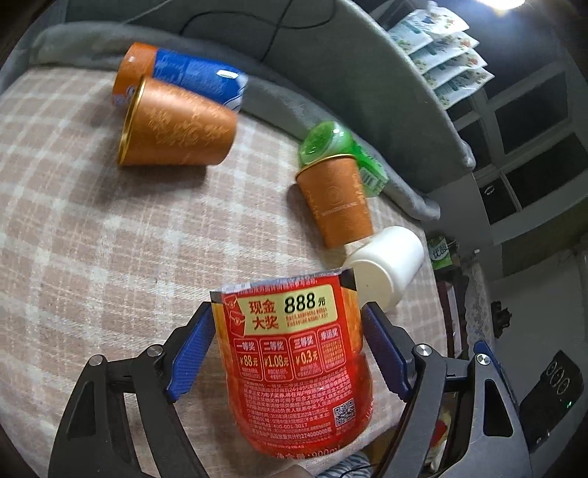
[request] distance between the spot at pixel (353,201) and the white cup @ (382,267)?
[reply] 6.7 centimetres
[request] how far between the spot at pixel (161,287) and the red container @ (294,364)
[reply] 10.5 centimetres
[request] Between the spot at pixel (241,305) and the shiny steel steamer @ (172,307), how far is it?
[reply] I don't see the shiny steel steamer anywhere in the frame.
